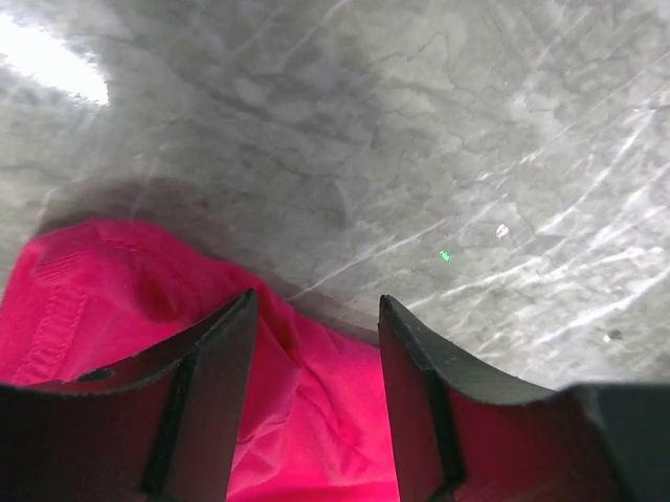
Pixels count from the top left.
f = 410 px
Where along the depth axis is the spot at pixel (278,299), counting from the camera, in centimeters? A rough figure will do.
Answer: 17
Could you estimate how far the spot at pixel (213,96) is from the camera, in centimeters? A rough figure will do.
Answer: 11
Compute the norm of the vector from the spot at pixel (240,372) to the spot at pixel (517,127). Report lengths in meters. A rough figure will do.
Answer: 0.13
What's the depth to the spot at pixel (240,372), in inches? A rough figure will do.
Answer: 5
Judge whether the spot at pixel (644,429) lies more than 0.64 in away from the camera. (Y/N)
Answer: Y
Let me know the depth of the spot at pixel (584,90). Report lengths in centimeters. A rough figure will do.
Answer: 15
